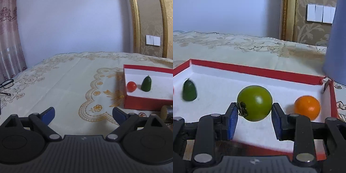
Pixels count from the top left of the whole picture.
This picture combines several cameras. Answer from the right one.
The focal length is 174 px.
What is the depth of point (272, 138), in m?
0.23
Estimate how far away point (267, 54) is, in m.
0.54
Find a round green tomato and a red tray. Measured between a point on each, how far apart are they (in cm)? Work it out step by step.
Round green tomato: pixel (255, 102), depth ~ 13.0 cm
Red tray: pixel (256, 70), depth ~ 36.3 cm
Difference in the image plane ~ 1.7 cm
Depth difference = 36.3 - 13.0 = 23.3 cm
Total distance = sqrt(difference in the image plane**2 + depth difference**2) = sqrt(1.7**2 + 23.3**2) = 23.4 cm
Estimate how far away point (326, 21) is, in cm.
85.3
